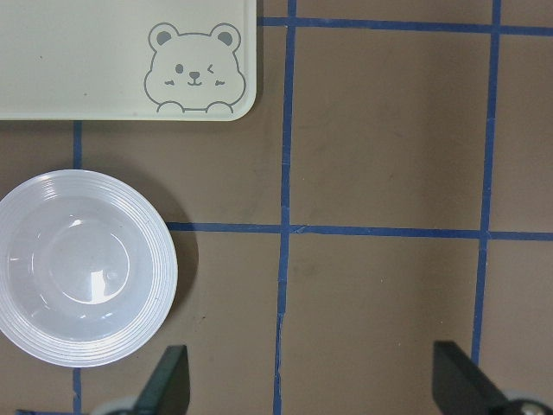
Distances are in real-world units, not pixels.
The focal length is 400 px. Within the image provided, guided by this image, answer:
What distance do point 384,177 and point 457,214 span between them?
0.324 ft

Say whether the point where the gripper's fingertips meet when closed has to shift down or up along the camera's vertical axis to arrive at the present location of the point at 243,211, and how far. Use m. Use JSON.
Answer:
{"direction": "up", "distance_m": 0.053}

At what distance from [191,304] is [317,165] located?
0.224 meters

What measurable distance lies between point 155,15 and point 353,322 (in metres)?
0.426

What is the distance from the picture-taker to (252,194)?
0.474 meters

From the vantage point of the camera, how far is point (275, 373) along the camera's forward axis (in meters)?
0.490

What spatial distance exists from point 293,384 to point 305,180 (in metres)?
0.249

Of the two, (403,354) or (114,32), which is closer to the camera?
(114,32)

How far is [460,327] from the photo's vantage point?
1.600 ft

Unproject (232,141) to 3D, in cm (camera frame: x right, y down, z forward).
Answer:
(-5.4, -7.7, 46.9)

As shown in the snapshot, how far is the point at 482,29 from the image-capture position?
0.462 metres

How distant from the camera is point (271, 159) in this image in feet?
1.546

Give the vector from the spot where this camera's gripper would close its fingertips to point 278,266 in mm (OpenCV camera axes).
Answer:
(-11, 13, 320)

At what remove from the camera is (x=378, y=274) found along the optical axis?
1.581 feet

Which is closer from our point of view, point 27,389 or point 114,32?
point 114,32

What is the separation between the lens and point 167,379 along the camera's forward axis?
0.121 meters

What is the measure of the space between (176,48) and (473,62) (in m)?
0.342

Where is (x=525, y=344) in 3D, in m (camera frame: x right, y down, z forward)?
(0.303, 0.168, 0.490)

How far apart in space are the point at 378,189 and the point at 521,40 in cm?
23.9

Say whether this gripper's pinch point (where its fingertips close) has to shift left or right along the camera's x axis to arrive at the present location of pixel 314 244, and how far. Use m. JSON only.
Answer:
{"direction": "right", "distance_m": 0.031}

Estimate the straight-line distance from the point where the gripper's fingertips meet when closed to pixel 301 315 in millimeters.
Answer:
333

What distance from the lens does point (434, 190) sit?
1.559ft

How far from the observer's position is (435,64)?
46.5 centimetres

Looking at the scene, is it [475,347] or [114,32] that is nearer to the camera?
[114,32]

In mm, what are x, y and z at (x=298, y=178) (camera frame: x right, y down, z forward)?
(24, -34, 473)
